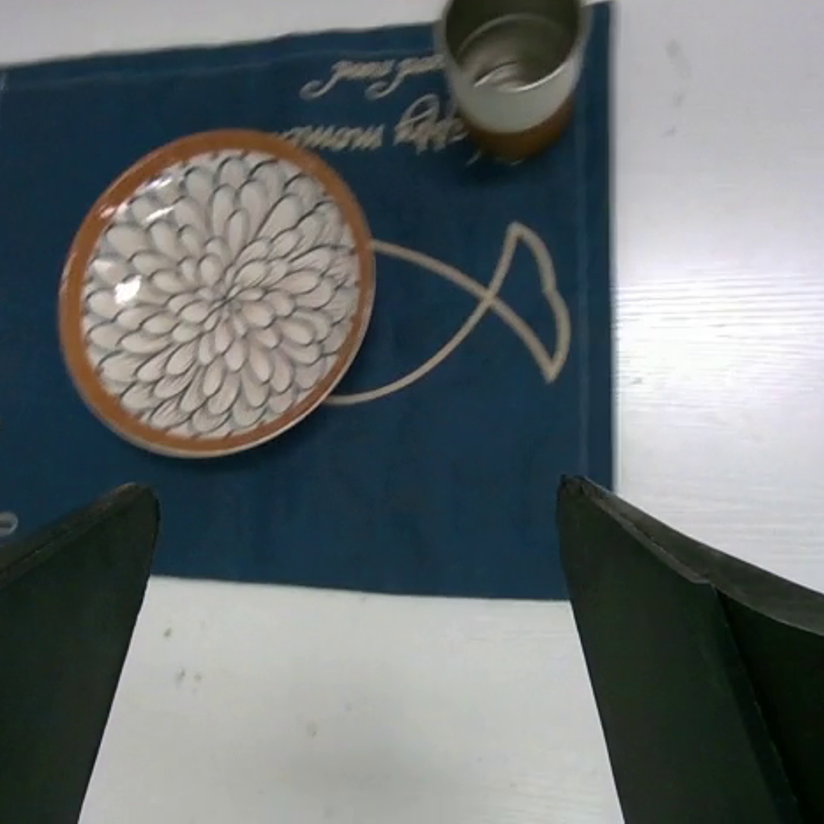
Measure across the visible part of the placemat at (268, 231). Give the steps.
Physical size ≈ 36.4 cm
Opposite edges: (268, 41), (268, 583)
Apparent size = 583 - 41 = 542 px
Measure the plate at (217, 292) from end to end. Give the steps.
Physical size ≈ 20.8 cm
Opposite edges: (215, 131), (215, 456)
Apparent size = 456 - 131 = 325 px
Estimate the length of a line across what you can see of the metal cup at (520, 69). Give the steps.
Physical size ≈ 7.4 cm
Opposite edges: (445, 69), (581, 69)
Apparent size = 581 - 445 = 136 px
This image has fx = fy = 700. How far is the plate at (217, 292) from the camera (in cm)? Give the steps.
Depth = focal length × physical size / apparent size = 700 × 20.8 / 325 = 44.8 cm
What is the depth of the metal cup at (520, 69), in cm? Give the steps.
Depth = focal length × physical size / apparent size = 700 × 7.4 / 136 = 38.1 cm
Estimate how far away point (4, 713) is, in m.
0.089
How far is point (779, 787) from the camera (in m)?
0.068
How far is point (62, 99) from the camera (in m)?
0.509
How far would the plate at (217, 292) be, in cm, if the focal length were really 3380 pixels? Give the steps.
Depth = focal length × physical size / apparent size = 3380 × 20.8 / 325 = 216.3 cm
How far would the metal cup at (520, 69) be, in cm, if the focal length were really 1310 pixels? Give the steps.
Depth = focal length × physical size / apparent size = 1310 × 7.4 / 136 = 71.3 cm
